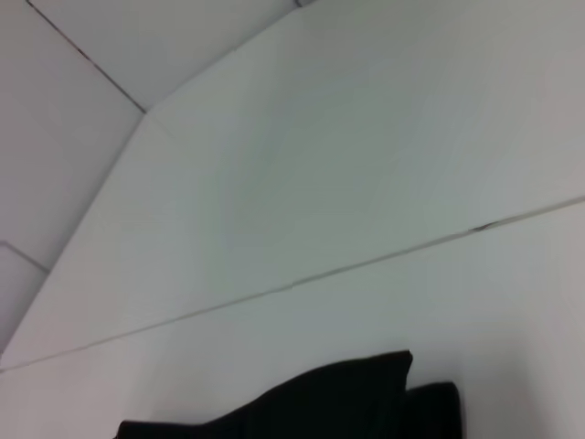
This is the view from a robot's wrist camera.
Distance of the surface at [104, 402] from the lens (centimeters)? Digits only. 51.8
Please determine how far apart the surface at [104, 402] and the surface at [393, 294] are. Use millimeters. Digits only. 311
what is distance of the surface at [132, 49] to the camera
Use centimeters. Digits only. 99.7
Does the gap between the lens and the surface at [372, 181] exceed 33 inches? no
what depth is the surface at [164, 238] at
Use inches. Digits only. 26.3
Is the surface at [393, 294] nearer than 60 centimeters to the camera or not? yes
